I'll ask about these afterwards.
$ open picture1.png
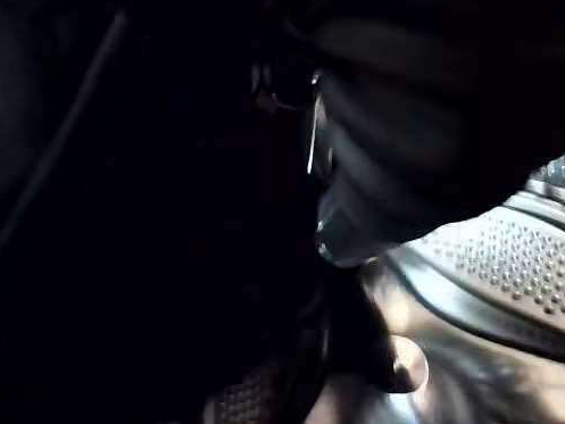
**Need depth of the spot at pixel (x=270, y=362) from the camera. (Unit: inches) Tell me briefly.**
It's about 5.3 inches away.

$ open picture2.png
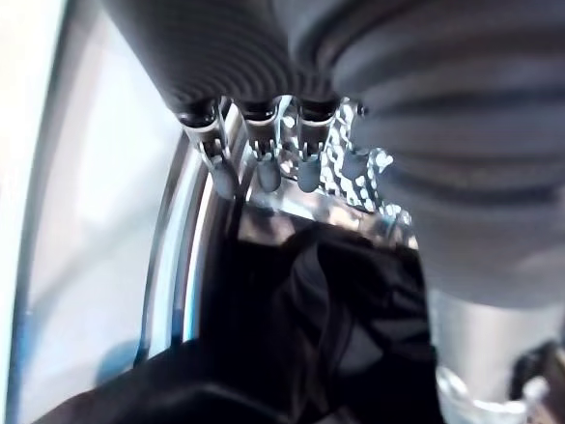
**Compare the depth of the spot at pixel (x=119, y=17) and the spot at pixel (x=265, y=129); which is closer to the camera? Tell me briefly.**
Should be the spot at pixel (x=119, y=17).

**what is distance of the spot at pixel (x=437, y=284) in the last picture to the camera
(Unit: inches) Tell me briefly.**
Looks like 2.6 inches.

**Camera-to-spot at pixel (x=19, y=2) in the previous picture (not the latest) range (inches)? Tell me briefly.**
Its depth is about 3.1 inches.

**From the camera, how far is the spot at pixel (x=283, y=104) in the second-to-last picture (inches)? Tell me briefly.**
Roughly 4.1 inches from the viewpoint.

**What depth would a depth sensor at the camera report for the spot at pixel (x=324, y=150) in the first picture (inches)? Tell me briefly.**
I'd estimate 4.4 inches.

